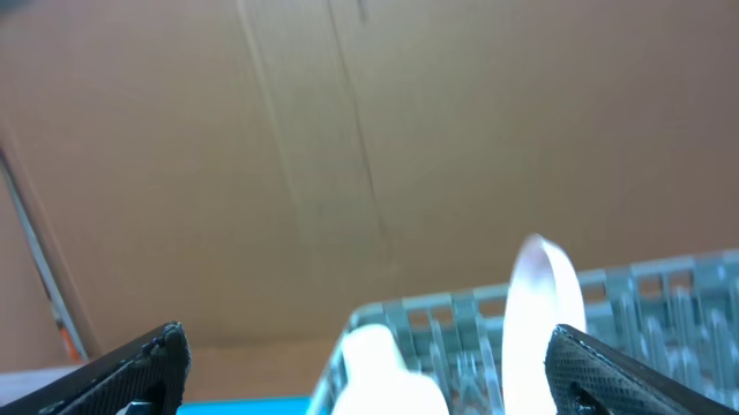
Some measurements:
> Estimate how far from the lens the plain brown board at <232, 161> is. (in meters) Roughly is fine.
about 0.68 m
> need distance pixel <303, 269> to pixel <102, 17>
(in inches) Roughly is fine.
about 23 in
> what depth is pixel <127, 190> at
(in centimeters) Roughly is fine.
about 76 cm
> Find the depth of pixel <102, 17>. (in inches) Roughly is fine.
about 27 in
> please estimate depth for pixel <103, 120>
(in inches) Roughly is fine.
about 29 in
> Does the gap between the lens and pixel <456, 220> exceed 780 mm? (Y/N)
N
